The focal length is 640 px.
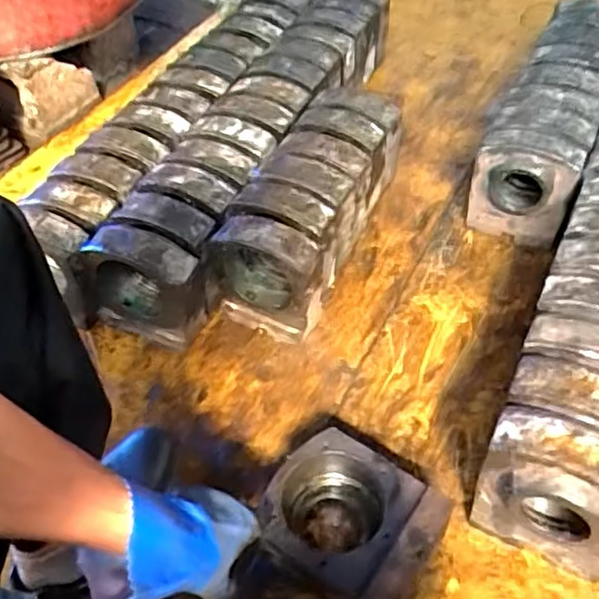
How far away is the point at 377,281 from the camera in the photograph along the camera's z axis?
1.11 meters

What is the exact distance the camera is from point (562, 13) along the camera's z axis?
3.760ft

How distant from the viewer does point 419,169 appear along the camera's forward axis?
1.25 m

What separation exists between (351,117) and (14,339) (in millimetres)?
677

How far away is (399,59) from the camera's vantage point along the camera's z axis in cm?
143.6

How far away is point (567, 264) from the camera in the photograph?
0.87 m

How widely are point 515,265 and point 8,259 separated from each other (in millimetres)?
842

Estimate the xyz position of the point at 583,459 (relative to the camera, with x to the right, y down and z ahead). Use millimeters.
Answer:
(285, 160, 680)

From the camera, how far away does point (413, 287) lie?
1090 millimetres

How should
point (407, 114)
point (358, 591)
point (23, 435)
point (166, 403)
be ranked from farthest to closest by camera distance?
1. point (407, 114)
2. point (166, 403)
3. point (358, 591)
4. point (23, 435)

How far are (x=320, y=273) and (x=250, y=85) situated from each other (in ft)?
1.26

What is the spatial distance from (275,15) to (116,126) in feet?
1.25

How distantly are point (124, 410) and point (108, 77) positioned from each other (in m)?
0.95

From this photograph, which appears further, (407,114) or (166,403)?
(407,114)

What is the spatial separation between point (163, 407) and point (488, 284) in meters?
0.56

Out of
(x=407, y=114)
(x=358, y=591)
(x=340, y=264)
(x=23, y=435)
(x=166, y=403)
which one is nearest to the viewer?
(x=23, y=435)

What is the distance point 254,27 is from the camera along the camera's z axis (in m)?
1.20

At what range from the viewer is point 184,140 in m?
1.05

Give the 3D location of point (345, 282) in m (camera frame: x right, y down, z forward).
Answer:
(0.078, -0.031, 1.109)

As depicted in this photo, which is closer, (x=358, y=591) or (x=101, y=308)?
(x=358, y=591)

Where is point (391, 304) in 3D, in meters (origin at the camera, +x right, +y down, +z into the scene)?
(0.150, 0.008, 1.071)

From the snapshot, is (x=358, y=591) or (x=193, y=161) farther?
(x=193, y=161)

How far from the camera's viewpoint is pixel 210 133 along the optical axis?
105.9 centimetres
